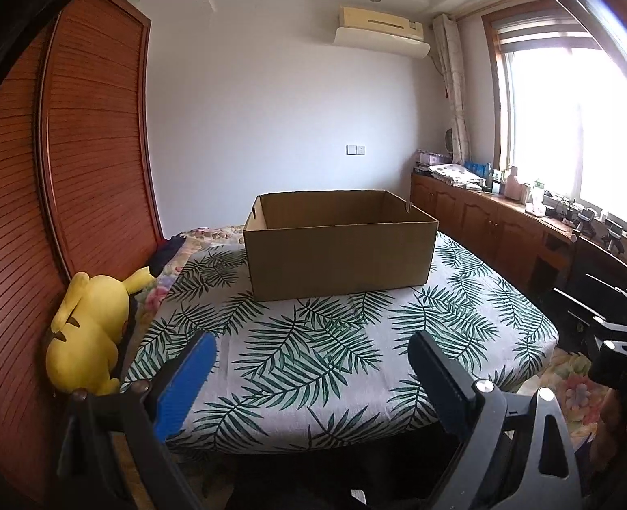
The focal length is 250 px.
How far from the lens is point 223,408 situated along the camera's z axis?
0.704ft

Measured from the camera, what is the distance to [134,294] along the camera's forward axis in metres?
0.628

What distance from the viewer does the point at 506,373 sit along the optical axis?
22.5 cm

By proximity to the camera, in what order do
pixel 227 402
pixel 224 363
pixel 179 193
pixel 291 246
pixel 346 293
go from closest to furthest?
pixel 227 402 < pixel 224 363 < pixel 291 246 < pixel 346 293 < pixel 179 193

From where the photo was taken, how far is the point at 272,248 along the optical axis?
35.0cm

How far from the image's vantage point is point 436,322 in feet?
1.093

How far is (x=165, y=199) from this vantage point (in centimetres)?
203.6

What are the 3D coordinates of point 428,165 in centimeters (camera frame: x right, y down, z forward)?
(103.5, -81.4, 198.6)

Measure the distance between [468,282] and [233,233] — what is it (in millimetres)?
1230

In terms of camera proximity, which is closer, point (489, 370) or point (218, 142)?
point (489, 370)

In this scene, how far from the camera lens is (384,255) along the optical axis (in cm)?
38.0

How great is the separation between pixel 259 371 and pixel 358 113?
2.249 m

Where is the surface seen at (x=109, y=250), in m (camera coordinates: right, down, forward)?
(-0.803, -0.026, 0.742)

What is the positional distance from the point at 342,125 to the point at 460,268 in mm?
1927

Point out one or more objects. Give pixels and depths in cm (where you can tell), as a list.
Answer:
- wooden slatted wardrobe [72, 156]
- leaf-print cloth [307, 359]: 28.5 cm
- open brown cardboard box [341, 254]: 36.8 cm
- yellow plush toy [90, 331]

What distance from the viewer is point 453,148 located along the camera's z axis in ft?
5.997

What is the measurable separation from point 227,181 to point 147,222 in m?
1.115

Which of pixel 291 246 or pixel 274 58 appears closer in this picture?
pixel 291 246
